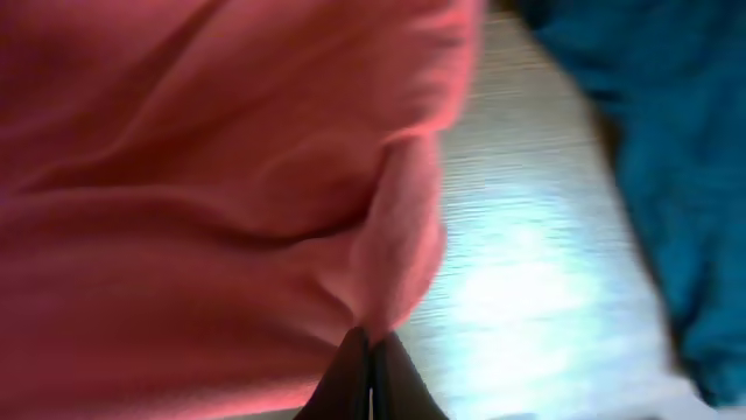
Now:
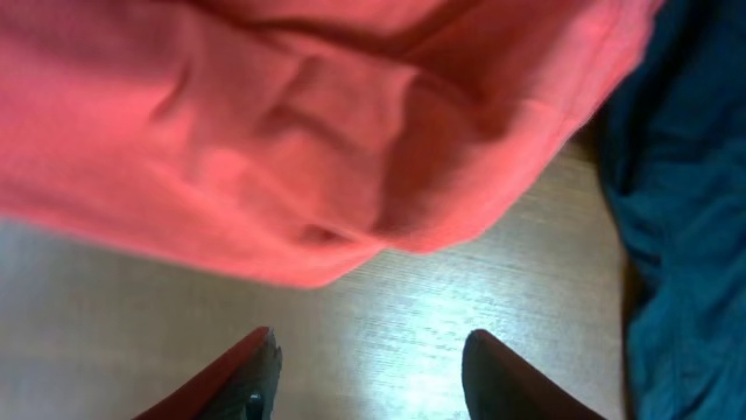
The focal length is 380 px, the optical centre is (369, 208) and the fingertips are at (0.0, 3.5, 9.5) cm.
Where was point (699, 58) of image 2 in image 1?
out of view
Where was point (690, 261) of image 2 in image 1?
[658, 82]
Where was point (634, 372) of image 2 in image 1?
[639, 226]
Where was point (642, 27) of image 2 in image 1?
out of view
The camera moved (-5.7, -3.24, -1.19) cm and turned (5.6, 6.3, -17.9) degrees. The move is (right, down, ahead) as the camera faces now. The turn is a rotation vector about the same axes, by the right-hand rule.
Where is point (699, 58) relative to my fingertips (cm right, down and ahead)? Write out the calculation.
In image 1: out of view, so can't triangulate
Estimated depth ≈ 19.8 cm
Right of the camera ≈ 17.4 cm
Down from the camera ≈ -7.9 cm
Offset = (right, down, depth) - fingertips = (17.4, -7.9, 19.8) - (0.0, 3.5, 9.5) = (17.4, -11.4, 10.3) cm
If I closed now, would that point be between the fingertips? no
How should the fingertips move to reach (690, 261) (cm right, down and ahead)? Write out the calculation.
In image 1: (658, 82)
Lens distortion: small
Without the rotation = (658, 82) rotated by (-5.6, -6.3, 17.9) degrees = (610, 209)
Parallax in x = 610 - 690 = -80 px
Pixels from centre = 610 - 369 = 241 px
Depth = (focal length * move right - pixels from centre * move ahead) / parallax = (380 * (-5.7) - 241 * (-1.19)) / (-80) = (-2166 - (-286.79)) / (-80) = -1879.21 / (-80) = 23.5 cm
Right of the camera ≈ 20.2 cm
Down from the camera ≈ 3.3 cm
Offset = (right, down, depth) - fingertips = (20.2, 3.3, 23.5) - (0.0, 3.5, 9.5) = (20.2, -0.2, 14.0) cm
If I closed now, would that point be between the fingertips? no
